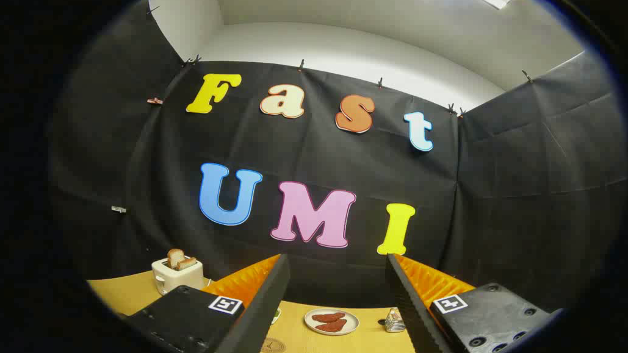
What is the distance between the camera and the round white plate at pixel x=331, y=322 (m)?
0.551 meters.
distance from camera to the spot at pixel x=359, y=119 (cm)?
98.7 centimeters.
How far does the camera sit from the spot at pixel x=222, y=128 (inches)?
36.9 inches.
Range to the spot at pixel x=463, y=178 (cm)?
90.7 centimeters.
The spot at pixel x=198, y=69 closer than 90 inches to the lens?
Yes.
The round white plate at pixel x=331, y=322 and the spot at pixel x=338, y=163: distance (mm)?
785 millimeters.
